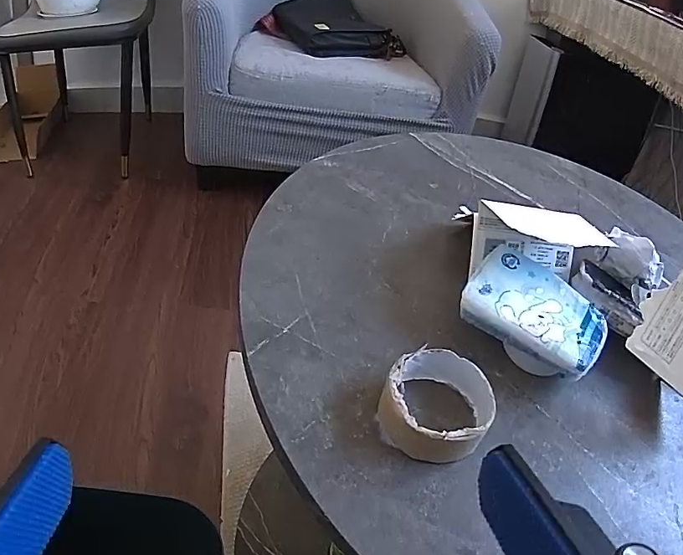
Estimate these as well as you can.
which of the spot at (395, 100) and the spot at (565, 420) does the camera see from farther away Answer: spot at (395, 100)
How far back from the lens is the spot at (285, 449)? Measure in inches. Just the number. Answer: 7.7
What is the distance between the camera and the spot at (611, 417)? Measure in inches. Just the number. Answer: 9.4
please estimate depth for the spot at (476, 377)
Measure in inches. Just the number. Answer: 8.8
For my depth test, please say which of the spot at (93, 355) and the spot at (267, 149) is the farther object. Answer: spot at (267, 149)
